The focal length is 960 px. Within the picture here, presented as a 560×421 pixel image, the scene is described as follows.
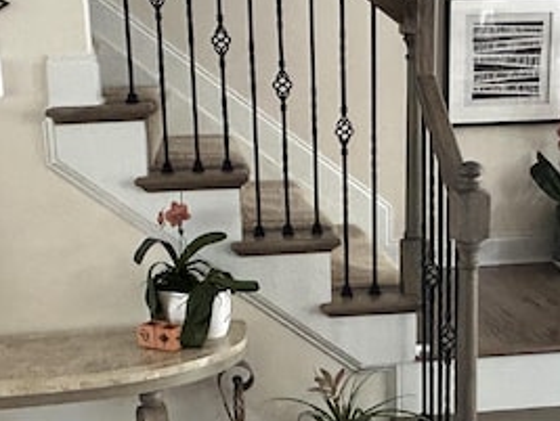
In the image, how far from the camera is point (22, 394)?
238 centimetres

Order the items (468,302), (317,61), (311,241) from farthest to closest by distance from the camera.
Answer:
(317,61) → (311,241) → (468,302)

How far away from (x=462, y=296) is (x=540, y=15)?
2.14 m

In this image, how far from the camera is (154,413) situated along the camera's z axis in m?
2.53

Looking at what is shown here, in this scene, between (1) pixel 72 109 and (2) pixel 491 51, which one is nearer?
(1) pixel 72 109

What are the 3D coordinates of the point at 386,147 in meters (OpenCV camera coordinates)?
(0.46, -0.27, 4.18)

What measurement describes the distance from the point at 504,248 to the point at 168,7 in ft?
5.95

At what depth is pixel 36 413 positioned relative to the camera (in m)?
2.87

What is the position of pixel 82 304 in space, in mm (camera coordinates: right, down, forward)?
(-585, 282, 2851)

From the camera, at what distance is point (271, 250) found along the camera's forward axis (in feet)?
9.34

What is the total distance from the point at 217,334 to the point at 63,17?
98 cm

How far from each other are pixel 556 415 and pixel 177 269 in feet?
4.19

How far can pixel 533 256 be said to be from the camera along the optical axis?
4367 mm

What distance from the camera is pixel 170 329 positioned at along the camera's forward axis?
102 inches

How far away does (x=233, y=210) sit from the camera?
2864 millimetres

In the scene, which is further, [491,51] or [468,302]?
[491,51]

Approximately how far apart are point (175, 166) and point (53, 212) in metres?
0.40

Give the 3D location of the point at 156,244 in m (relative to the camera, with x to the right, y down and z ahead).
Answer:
(-0.37, 0.10, 2.85)

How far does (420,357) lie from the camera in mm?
2965

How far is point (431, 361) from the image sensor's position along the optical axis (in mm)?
2911

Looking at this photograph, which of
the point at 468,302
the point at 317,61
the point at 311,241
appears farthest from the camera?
the point at 317,61

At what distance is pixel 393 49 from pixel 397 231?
0.79 meters

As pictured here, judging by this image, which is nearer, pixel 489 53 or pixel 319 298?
pixel 319 298
